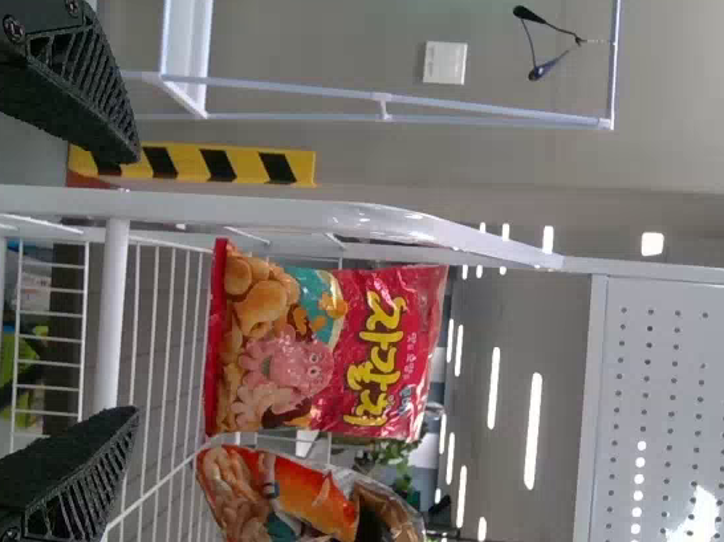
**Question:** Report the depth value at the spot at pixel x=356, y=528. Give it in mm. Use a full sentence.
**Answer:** In camera coordinates, the spot at pixel x=356, y=528 has a depth of 398 millimetres.

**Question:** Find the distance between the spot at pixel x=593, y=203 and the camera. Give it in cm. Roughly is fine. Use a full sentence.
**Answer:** The camera sees the spot at pixel x=593, y=203 at a depth of 168 centimetres.

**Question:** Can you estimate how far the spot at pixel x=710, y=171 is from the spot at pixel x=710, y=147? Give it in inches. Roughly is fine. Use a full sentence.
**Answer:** The distance of the spot at pixel x=710, y=147 from the spot at pixel x=710, y=171 is about 3 inches.

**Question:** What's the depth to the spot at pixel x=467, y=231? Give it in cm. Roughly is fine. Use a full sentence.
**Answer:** The spot at pixel x=467, y=231 lies at roughly 33 centimetres from the camera.

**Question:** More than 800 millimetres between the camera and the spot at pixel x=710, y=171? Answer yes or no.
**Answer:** yes

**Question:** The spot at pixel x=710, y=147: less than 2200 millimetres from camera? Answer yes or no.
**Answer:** yes

